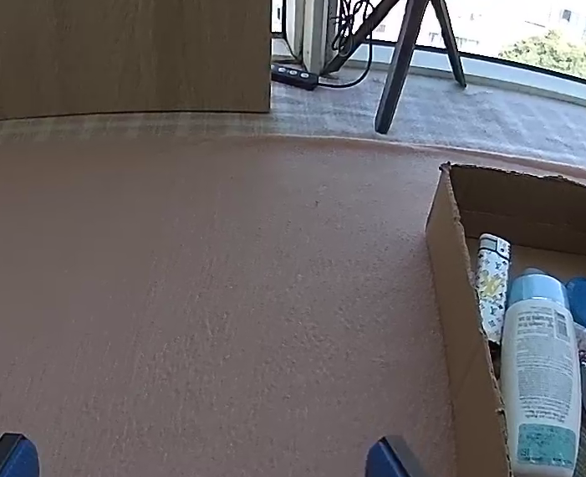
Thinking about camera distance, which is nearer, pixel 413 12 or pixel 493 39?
pixel 413 12

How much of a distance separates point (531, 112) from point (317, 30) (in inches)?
11.31

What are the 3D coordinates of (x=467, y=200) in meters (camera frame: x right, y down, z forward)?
(0.133, -0.031, 0.375)

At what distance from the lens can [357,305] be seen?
339 millimetres

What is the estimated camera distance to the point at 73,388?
0.272m

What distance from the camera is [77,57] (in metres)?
0.471

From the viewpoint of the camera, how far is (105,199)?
402 mm

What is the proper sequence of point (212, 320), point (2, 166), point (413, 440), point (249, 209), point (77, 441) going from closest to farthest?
point (77, 441), point (413, 440), point (212, 320), point (249, 209), point (2, 166)

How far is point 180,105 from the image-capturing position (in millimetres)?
509

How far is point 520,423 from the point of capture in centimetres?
21.7

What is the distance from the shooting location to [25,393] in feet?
0.870

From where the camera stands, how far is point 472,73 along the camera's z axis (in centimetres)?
63.0

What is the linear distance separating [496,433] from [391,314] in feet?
0.430

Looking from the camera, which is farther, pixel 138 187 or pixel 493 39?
pixel 493 39

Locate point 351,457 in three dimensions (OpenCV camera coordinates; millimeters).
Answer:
(35, 116, 260)

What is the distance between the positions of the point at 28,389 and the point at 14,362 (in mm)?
24

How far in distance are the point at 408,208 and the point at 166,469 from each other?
278 mm

